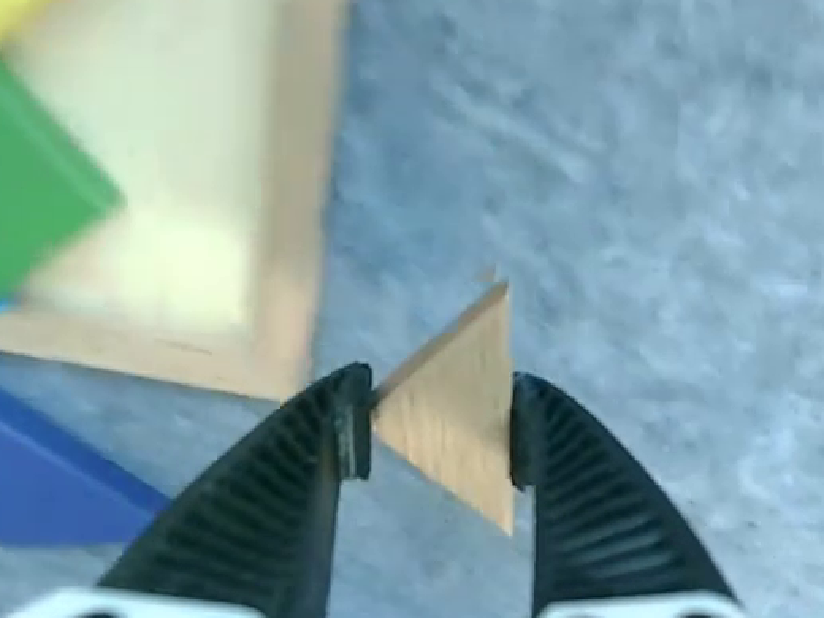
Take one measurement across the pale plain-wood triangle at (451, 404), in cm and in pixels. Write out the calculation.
Physical size ≈ 2.2 cm
Edge pixels: (374, 406), (510, 404)
Size in the image = sqrt((510 - 374)^2 + (406 - 404)^2) = 136 px
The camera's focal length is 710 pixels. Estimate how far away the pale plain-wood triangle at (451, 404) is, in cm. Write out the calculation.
Depth = focal length * physical size / size in the image = 710 * 2.2 / 136 = 11.5 cm
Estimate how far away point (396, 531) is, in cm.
17.5
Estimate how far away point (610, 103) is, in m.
0.134
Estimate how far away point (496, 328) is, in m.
0.106
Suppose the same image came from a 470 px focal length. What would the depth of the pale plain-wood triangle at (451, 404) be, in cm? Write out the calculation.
Depth = focal length * physical size / size in the image = 470 * 2.2 / 136 = 7.6 cm
